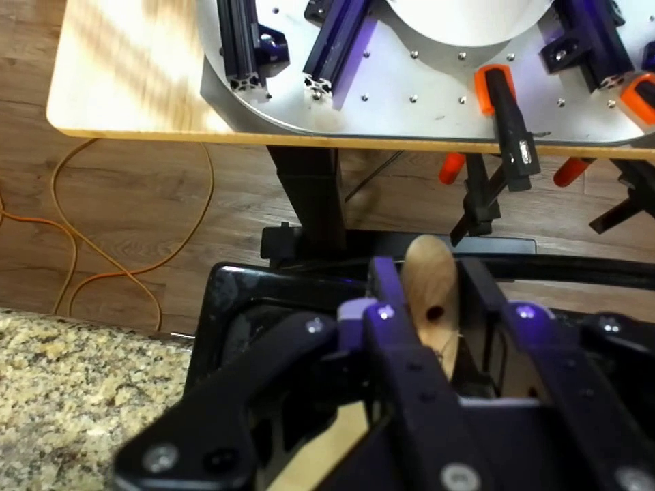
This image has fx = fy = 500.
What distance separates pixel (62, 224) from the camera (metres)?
1.38
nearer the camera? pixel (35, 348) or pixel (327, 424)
pixel (327, 424)
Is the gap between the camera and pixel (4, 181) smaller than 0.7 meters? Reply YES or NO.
NO
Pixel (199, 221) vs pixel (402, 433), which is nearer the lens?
pixel (402, 433)
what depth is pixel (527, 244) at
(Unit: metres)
1.21
